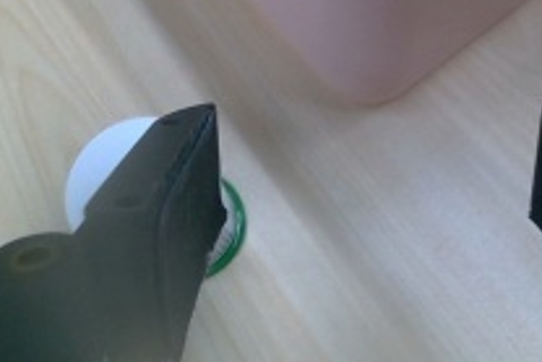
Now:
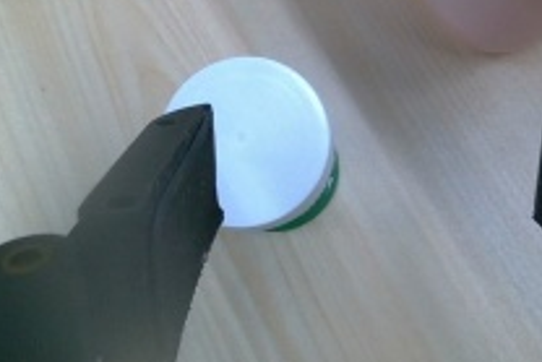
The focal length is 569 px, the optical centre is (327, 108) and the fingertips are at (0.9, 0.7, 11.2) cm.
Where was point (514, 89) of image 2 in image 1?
[396, 134]
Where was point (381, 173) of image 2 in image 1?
[284, 217]
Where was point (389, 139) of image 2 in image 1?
[289, 188]
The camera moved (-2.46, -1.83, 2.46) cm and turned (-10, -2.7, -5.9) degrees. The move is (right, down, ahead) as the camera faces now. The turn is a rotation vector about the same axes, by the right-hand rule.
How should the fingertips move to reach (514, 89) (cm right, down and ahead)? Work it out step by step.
In image 1: (396, 134)
Lens distortion: small
Without the rotation = (396, 134) rotated by (10, 2.7, 5.9) degrees = (426, 43)
Disparity in x = 426 - 514 = -88 px
Pixels from centre = 426 - 327 = 99 px
Depth = (focal length · move right - pixels from centre · move ahead) / disparity = (569 · (-2.46) - 99 · 2.46) / (-88) = (-1399.74 - 243.54) / (-88) = -1643.28 / (-88) = 18.7 cm
Right of the camera = (x - centre x) · depth / focal length = (514 - 327) · 18.7 / 569 = 6.1 cm
Down from the camera = (y - centre y) · depth / focal length = (89 - 108) · 18.7 / 569 = -0.6 cm
Offset = (right, down, depth) - fingertips = (6.1, -0.6, 18.7) - (0.9, 0.7, 11.2) = (5.2, -1.3, 7.5) cm
Is that point where the fingertips would close? no
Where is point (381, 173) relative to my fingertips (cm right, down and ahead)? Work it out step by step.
In image 1: (284, 217)
Lens distortion: small
Without the rotation = (284, 217) rotated by (10, 2.7, 5.9) degrees = (306, 113)
Disparity in x = 306 - 381 = -75 px
Pixels from centre = 306 - 327 = -21 px
Depth = (focal length · move right - pixels from centre · move ahead) / disparity = (569 · (-2.46) - (-21) · 2.46) / (-75) = (-1399.74 - (-51.66)) / (-75) = -1348.08 / (-75) = 18.0 cm
Right of the camera = (x - centre x) · depth / focal length = (381 - 327) · 18.0 / 569 = 1.7 cm
Down from the camera = (y - centre y) · depth / focal length = (173 - 108) · 18.0 / 569 = 2.1 cm
Offset = (right, down, depth) - fingertips = (1.7, 2.1, 18.0) - (0.9, 0.7, 11.2) = (0.8, 1.4, 6.8) cm
Is that point where the fingertips would close? no
